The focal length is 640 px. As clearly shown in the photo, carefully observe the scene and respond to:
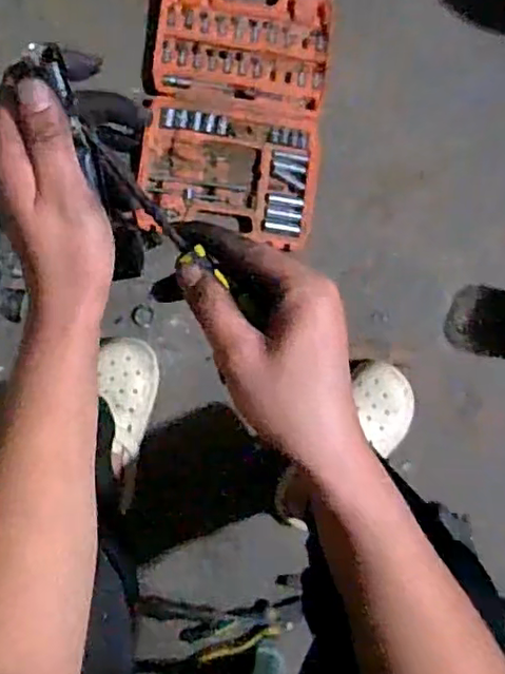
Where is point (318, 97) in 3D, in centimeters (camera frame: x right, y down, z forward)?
(9.8, -35.4, 95.1)

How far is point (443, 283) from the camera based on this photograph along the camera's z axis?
97.5 cm

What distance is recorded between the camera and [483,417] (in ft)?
3.233

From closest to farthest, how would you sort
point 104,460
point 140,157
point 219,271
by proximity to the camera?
point 219,271, point 104,460, point 140,157

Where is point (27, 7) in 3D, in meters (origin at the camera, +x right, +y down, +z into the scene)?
(-0.328, -0.480, 0.934)

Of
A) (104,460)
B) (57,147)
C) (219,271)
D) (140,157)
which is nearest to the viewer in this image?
(57,147)

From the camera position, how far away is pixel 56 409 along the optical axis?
13.24 inches

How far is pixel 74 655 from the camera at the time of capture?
0.359 metres

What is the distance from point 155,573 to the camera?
888mm

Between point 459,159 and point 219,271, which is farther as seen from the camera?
point 459,159

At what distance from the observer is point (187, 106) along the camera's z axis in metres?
0.929

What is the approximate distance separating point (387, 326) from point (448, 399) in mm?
153

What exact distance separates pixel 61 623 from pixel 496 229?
0.900m

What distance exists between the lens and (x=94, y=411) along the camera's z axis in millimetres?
362

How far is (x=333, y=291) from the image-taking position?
0.320 m

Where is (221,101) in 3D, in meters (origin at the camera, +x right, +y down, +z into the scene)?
(-0.045, -0.343, 0.936)

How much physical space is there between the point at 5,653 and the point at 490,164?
962 millimetres

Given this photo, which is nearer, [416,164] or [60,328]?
[60,328]

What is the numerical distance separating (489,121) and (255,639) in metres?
0.845

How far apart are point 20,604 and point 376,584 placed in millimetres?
182

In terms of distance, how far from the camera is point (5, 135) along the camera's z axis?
312mm

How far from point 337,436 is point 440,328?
2.304 feet

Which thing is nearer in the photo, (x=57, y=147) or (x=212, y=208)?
(x=57, y=147)
